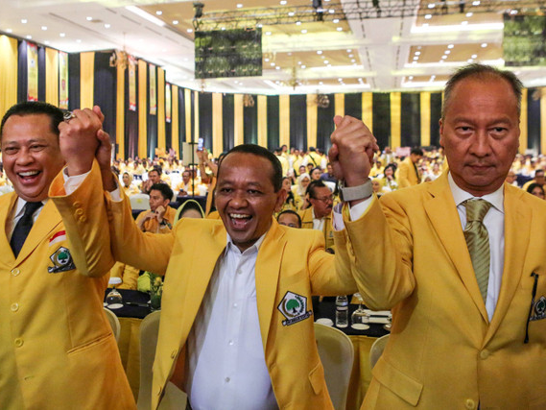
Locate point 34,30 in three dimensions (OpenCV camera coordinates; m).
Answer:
(-6.98, -5.10, 14.36)

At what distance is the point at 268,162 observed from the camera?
1.50 metres

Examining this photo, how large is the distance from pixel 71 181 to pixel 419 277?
881 millimetres

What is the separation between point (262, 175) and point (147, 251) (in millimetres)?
404

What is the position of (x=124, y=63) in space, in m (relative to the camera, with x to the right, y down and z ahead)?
(-4.60, -4.36, 15.26)

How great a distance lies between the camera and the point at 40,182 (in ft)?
4.76

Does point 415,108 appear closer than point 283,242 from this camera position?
No

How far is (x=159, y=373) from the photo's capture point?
4.65ft

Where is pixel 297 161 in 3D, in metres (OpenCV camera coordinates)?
(0.86, -1.49, 17.21)

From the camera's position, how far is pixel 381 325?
295cm

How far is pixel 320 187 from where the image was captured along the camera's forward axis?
16.9ft

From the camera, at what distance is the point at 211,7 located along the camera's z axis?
12.7m

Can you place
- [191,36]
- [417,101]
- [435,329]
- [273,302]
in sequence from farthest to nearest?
[417,101], [191,36], [273,302], [435,329]

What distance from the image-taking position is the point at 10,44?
15.0m

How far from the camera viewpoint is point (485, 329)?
1.15 m

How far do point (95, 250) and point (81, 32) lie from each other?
15.2 meters

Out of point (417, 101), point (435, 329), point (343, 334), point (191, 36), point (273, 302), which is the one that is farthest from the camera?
point (417, 101)

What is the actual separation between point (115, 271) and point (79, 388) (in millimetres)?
2817

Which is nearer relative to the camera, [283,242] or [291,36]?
[283,242]

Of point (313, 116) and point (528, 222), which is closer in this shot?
point (528, 222)

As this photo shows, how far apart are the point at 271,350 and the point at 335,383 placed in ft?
2.76

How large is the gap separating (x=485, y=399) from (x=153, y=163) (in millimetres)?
16137

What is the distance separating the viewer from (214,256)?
147 cm
